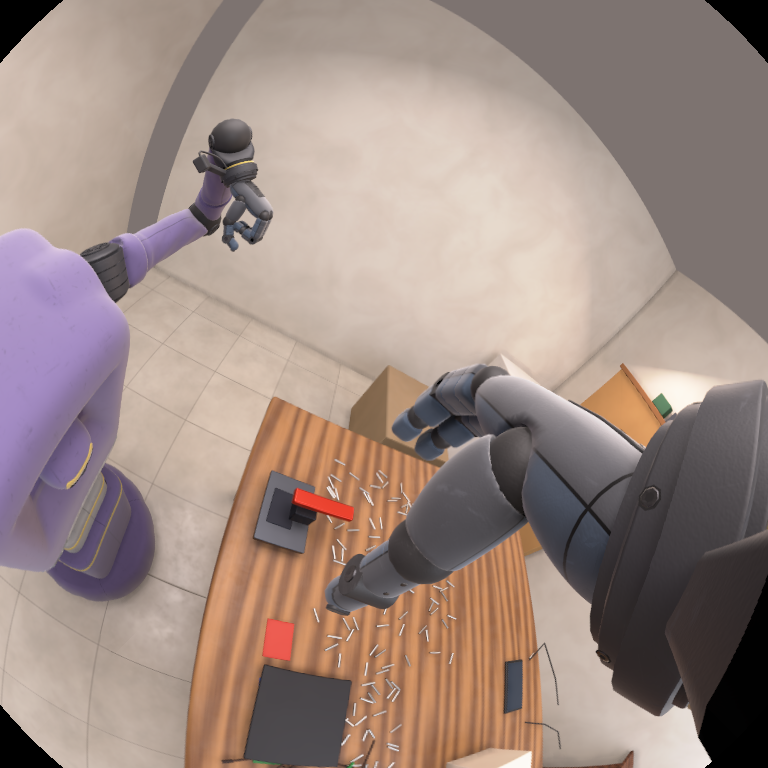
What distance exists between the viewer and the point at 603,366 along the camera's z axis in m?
2.10

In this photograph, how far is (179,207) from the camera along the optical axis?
1.51 meters

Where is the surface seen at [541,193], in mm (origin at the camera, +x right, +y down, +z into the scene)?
(991, -1199, 1453)

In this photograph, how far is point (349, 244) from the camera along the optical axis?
5.797 ft

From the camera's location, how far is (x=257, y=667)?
1.211 feet

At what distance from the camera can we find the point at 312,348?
230.6 cm

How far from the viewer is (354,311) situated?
2089 millimetres

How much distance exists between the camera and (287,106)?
115.4 cm

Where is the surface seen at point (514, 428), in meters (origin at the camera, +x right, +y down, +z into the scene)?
(0.034, 0.012, 0.074)

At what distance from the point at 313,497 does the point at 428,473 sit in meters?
0.55

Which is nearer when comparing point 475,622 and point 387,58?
point 475,622

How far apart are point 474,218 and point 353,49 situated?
51.62 inches

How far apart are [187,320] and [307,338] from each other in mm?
919

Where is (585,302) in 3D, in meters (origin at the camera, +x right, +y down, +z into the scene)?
(1.567, -0.634, 1.924)

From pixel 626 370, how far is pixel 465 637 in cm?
213.2

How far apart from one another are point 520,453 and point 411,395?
5.691 feet

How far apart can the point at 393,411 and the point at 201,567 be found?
4.006ft

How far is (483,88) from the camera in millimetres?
1053

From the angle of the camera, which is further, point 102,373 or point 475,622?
point 475,622

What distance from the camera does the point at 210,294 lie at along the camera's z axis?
1.98 metres

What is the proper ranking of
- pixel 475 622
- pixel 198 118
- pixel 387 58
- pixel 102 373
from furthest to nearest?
pixel 198 118 → pixel 387 58 → pixel 475 622 → pixel 102 373

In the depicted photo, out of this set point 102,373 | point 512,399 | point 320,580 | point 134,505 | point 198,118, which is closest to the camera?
point 512,399

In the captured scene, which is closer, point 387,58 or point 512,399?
point 512,399
